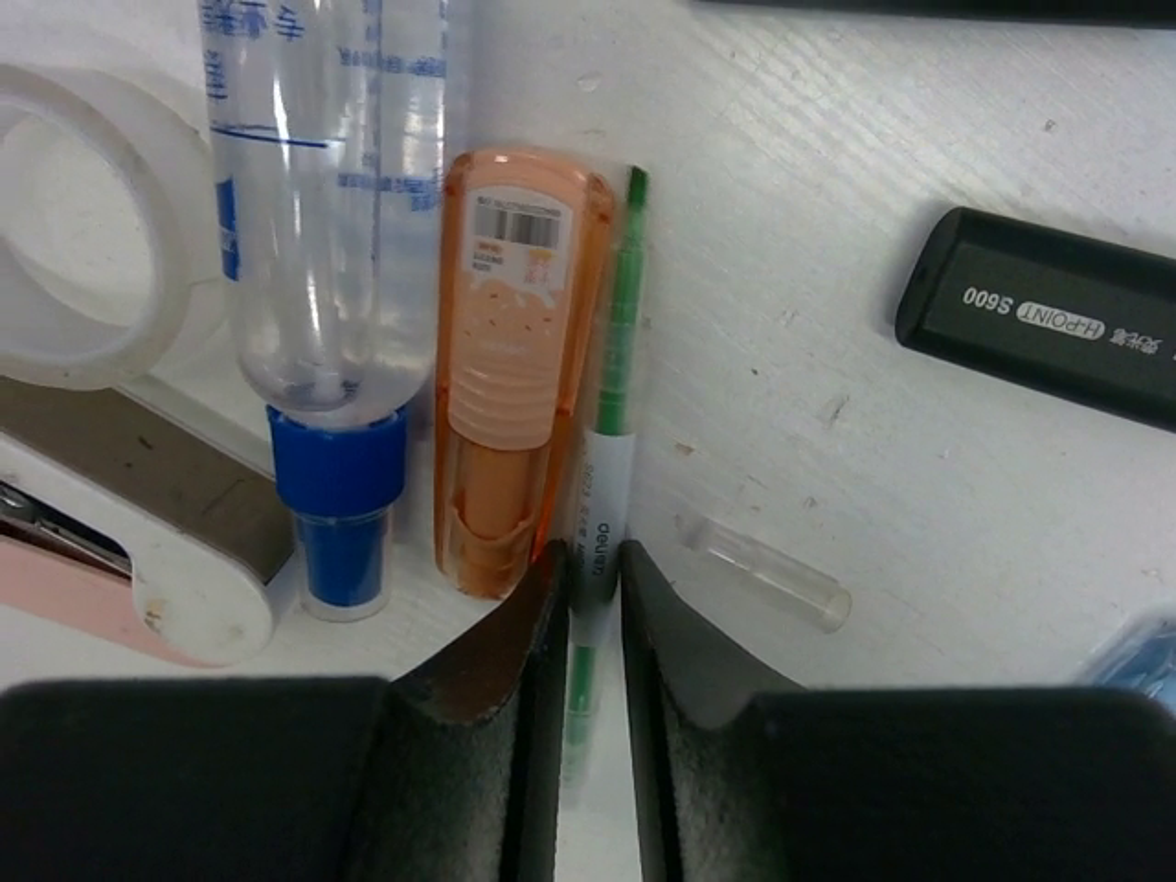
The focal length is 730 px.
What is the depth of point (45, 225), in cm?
12.3
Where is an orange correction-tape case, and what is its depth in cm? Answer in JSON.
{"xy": [511, 350], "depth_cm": 12.1}
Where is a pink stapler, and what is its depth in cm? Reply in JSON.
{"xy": [111, 552], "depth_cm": 13.1}
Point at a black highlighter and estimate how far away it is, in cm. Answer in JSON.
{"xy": [1048, 340], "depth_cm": 11.6}
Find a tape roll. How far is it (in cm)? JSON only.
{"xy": [74, 221], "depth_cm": 12.2}
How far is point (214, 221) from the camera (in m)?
0.11
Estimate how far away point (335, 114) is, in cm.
9.2
